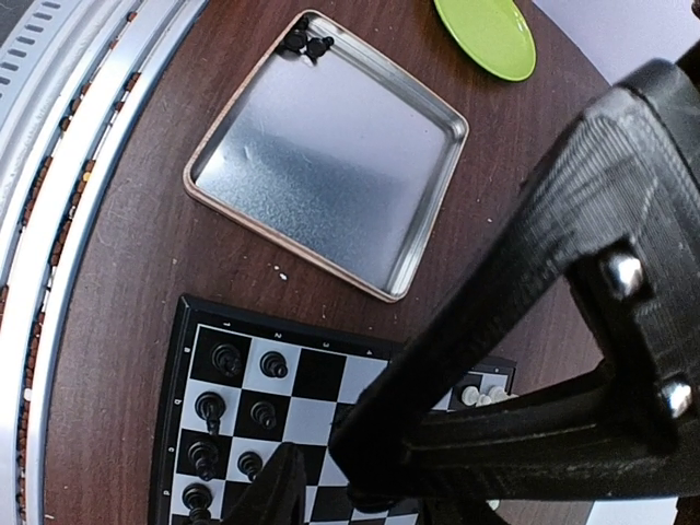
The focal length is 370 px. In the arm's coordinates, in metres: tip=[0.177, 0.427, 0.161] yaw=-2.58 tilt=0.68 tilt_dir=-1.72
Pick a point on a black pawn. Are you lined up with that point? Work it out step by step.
Black pawn: at (210, 407)
Where the gripper would land if it went straight down: (258, 370)
Gap right in the picture ≈ -0.030 m
Gap up in the picture ≈ -0.020 m
Picture right, in the arm's axes = (cos(yaw), sin(yaw)) = (cos(-2.58), sin(-2.58)) = (-0.846, -0.533)
Picture up, in the arm's axes = (-sin(yaw), cos(yaw)) = (0.533, -0.846)
Move = gap right × picture right + gap up × picture up = -0.030 × (-0.846, -0.533) + (-0.020) × (0.533, -0.846) = (0.015, 0.033) m
Target = tip + move = (0.177, 0.427) + (0.015, 0.033) = (0.192, 0.460) m
Length of the move = √(0.015² + 0.033²) = 0.036 m
Lined up (within 0.02 m)? 0.036 ≥ 0.02, so no
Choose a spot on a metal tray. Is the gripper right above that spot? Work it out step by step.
Metal tray: at (329, 155)
Where the gripper would land if it went straight down: (258, 370)
Gap right in the picture ≈ 0.052 m
Gap up in the picture ≈ 0.141 m
Picture right, in the arm's axes = (cos(yaw), sin(yaw)) = (cos(-2.58), sin(-2.58)) = (-0.846, -0.533)
Picture up, in the arm's axes = (-sin(yaw), cos(yaw)) = (0.533, -0.846)
Move = gap right × picture right + gap up × picture up = 0.052 × (-0.846, -0.533) + 0.141 × (0.533, -0.846) = (0.031, -0.147) m
Target = tip + move = (0.177, 0.427) + (0.031, -0.147) = (0.208, 0.280) m
Length of the move = √(0.031² + (-0.147)²) = 0.150 m
Lined up (within 0.02 m)? 0.150 ≥ 0.02, so no
